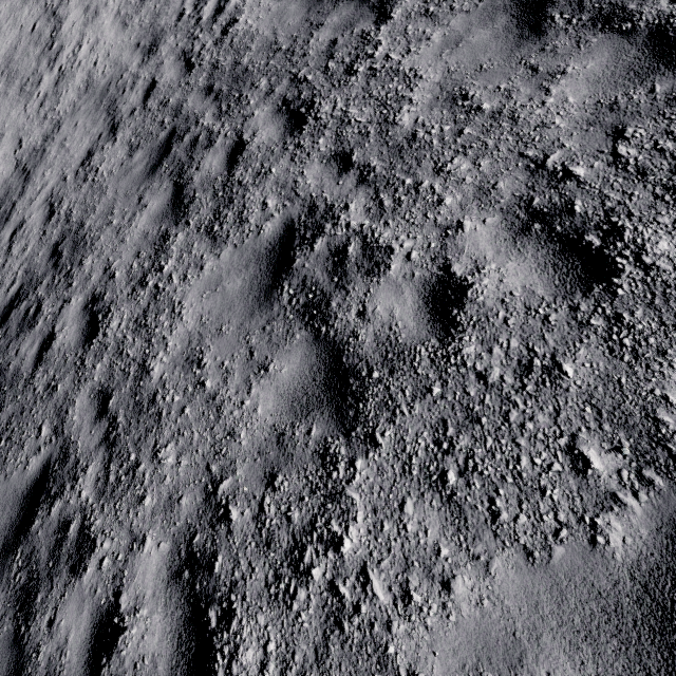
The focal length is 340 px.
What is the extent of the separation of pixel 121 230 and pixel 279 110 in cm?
318

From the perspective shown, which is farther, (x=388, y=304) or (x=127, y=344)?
(x=127, y=344)

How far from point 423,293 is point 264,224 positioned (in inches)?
90.2

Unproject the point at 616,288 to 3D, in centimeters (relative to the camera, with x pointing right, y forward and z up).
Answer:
(197, 240, 35)

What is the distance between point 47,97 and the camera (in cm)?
920

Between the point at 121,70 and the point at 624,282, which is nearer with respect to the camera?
the point at 624,282

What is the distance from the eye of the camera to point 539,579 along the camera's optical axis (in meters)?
1.97

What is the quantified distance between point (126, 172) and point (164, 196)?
5.61ft

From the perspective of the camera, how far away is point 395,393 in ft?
8.98

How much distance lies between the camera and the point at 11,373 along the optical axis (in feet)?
17.1

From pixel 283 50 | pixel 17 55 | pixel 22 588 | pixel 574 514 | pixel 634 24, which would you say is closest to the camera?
pixel 574 514

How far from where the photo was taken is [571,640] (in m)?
1.82

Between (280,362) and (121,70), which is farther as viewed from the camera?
(121,70)

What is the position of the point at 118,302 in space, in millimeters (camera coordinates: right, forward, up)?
(-3108, 4793, 502)

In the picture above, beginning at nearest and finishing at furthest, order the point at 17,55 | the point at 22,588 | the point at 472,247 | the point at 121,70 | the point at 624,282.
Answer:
the point at 624,282 < the point at 472,247 < the point at 22,588 < the point at 121,70 < the point at 17,55

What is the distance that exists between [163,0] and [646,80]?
36.1ft

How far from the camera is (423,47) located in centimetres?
430

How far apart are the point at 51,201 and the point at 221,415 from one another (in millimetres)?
7244

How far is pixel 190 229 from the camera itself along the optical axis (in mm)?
4793

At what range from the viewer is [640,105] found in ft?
9.41

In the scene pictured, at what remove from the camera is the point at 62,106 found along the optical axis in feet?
28.9

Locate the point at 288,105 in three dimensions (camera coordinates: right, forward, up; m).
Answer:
(-0.72, 4.98, 3.43)

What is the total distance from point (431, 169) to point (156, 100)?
6572 mm
